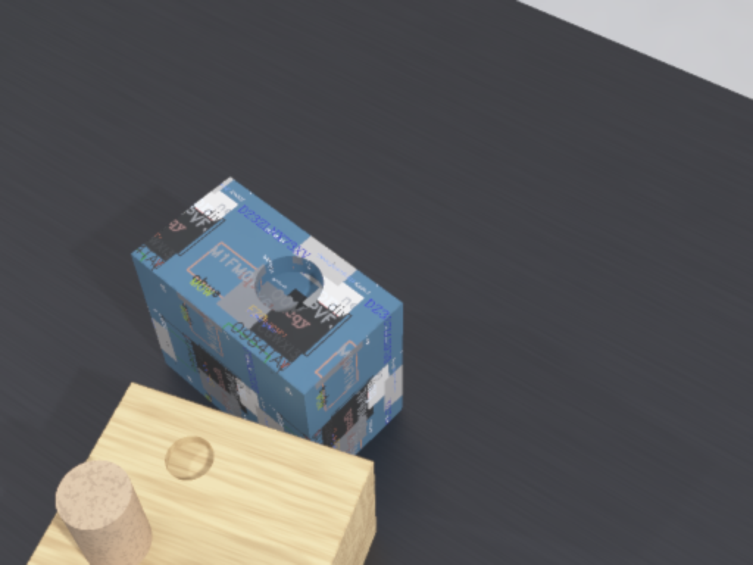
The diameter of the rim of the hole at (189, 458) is 15 mm.
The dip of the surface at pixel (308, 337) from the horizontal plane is 0°.
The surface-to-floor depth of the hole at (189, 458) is 5 mm.
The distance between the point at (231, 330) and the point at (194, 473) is 46 mm.
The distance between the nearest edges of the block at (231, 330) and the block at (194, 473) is 7 mm.
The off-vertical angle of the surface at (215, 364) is 0°.
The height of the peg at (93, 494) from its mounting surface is 32 mm.
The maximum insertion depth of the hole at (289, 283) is 9 mm.
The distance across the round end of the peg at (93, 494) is 21 mm.
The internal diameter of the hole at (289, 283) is 23 mm.
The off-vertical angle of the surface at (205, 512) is 90°.
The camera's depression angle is 54°.
